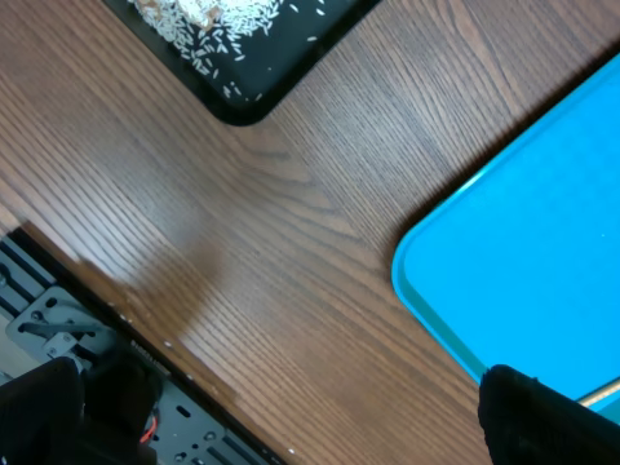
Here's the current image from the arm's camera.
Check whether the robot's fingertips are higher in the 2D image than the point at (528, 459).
Yes.

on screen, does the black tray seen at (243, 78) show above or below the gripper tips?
The black tray seen at (243, 78) appears above the gripper tips in the 2D image.

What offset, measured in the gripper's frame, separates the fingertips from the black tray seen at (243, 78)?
Looks like 2.9 cm left, 4.0 cm up and 24.9 cm forward.

